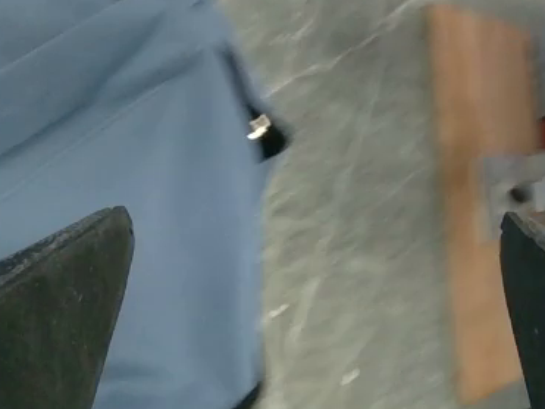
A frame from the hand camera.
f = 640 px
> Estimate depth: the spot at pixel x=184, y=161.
It's roughly 15.2 in from the lens.
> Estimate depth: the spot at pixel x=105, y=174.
It's roughly 14.6 in from the lens.
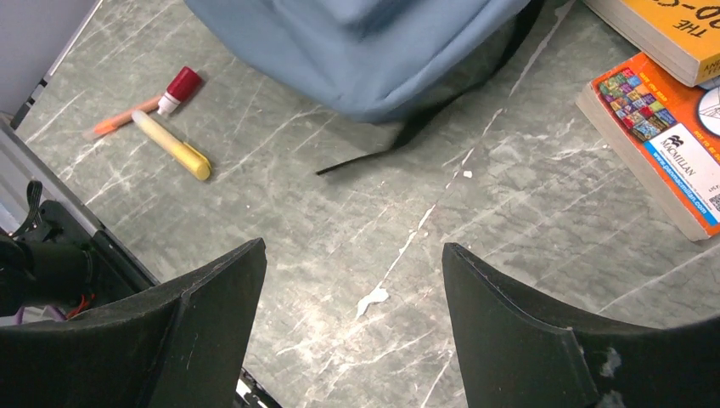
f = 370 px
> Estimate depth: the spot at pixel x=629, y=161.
It's roughly 10.7 in from the lens.
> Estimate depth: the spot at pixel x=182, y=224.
It's roughly 14.9 in from the lens.
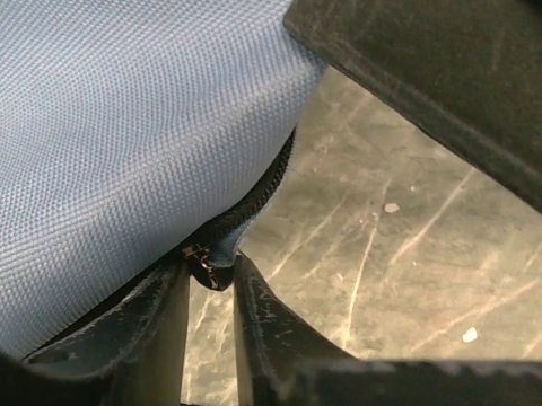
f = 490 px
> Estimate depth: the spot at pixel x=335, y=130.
It's roughly 9.7 in from the lens.
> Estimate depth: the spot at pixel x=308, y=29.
It's roughly 3.5 in from the lens.
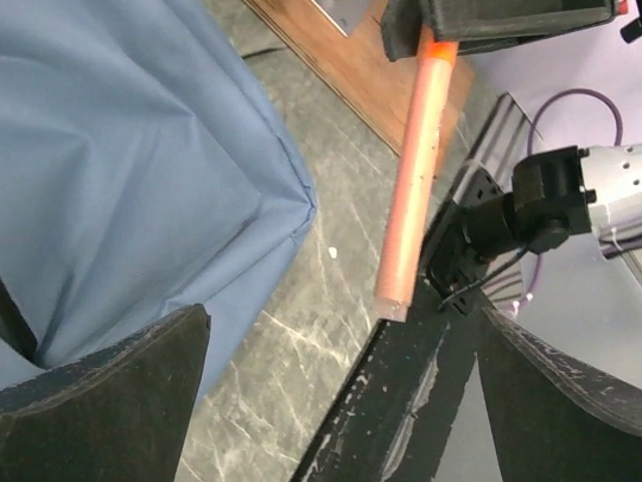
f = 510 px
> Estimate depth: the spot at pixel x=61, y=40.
It's roughly 9.9 in from the lens.
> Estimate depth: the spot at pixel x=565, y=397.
It's roughly 3.2 in from the lens.
